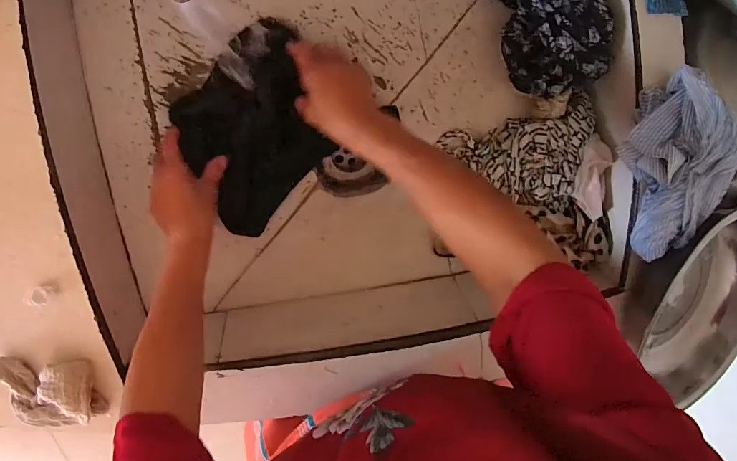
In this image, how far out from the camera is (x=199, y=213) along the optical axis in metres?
0.439

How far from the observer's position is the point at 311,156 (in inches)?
21.87

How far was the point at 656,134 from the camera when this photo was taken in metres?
0.443

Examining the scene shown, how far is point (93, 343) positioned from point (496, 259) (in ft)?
1.460

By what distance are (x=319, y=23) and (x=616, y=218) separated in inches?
18.73

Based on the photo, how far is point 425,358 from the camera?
493 mm

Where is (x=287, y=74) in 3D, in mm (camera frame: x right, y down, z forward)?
(-91, -186, 494)

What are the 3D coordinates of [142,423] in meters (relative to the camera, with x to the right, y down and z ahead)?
(-0.178, 0.159, 0.298)

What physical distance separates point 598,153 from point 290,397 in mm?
512

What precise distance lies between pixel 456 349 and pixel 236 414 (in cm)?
29.3

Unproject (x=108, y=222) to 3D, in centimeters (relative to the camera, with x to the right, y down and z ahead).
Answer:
(-33.6, -1.1, 50.2)

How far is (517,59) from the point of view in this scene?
493 mm

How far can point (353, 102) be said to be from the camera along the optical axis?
1.396 ft

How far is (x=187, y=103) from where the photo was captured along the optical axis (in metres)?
0.510

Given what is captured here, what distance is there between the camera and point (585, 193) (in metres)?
0.558

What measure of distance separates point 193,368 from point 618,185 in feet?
1.894

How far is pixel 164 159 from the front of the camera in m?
0.449
